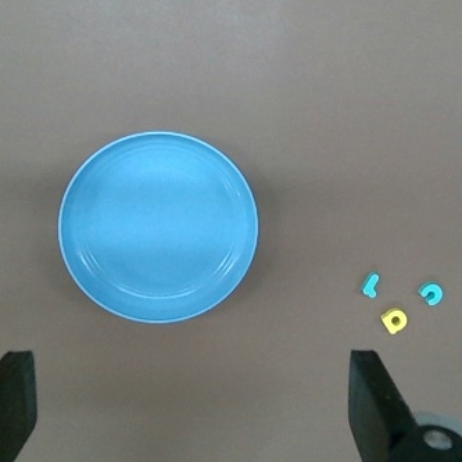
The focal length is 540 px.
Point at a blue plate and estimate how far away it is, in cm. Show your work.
Location: (157, 210)
Edges: (58, 227), (257, 227)
Size in pixels = 257 - 58 = 199 px
Real size ~ 19.8 cm
Distance = focal length * real size / size in pixels = 540 * 19.8 / 199 = 53.7 cm
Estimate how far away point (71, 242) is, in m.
0.54
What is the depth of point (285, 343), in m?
0.60
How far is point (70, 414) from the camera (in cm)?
58.7
